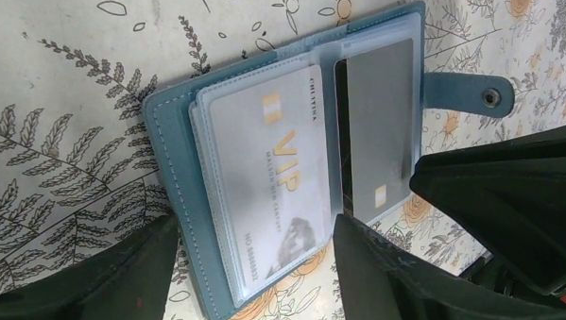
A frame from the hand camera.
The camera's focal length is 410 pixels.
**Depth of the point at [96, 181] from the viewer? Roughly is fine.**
Looks like 13 centimeters.

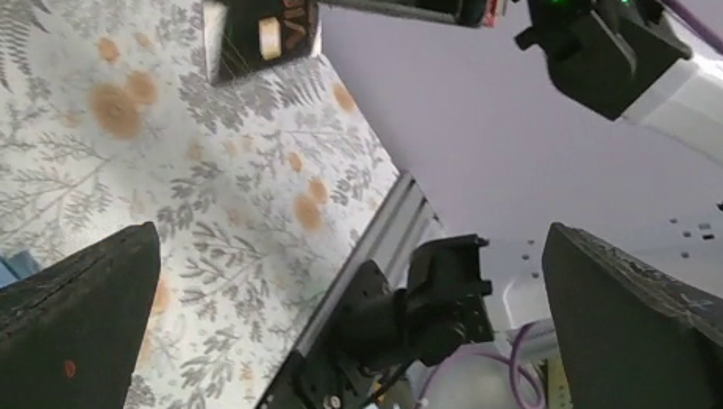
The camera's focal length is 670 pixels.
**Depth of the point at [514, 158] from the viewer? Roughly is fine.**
Looks like 84 centimeters.

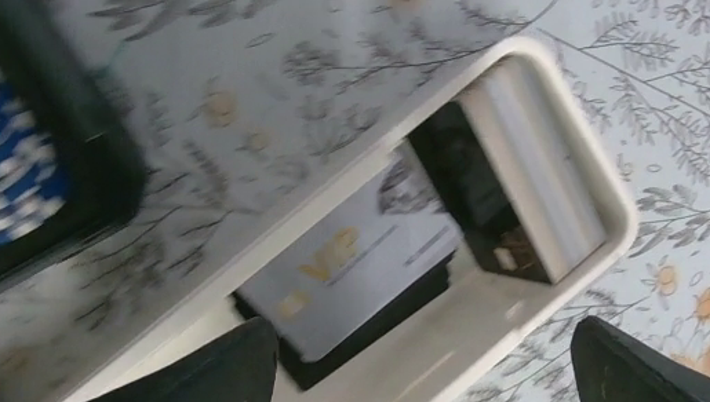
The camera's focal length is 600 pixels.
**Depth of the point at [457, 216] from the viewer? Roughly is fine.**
Looks like 26 centimeters.

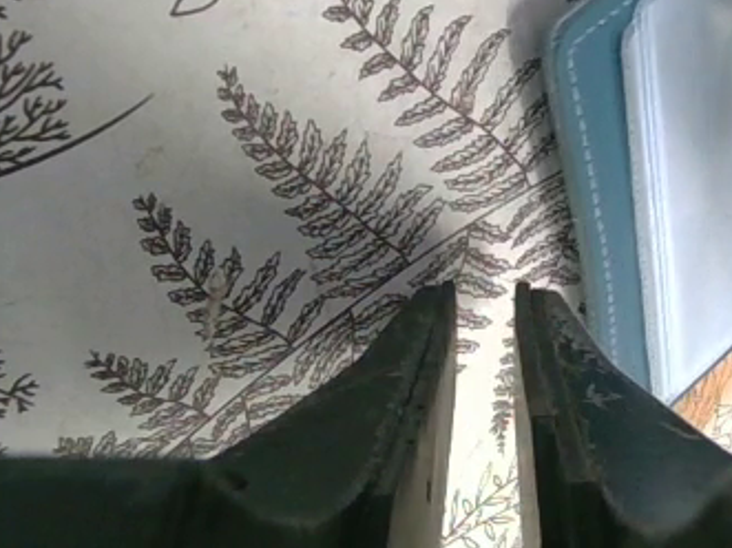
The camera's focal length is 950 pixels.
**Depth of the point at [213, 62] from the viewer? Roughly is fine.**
Looks like 11 centimeters.

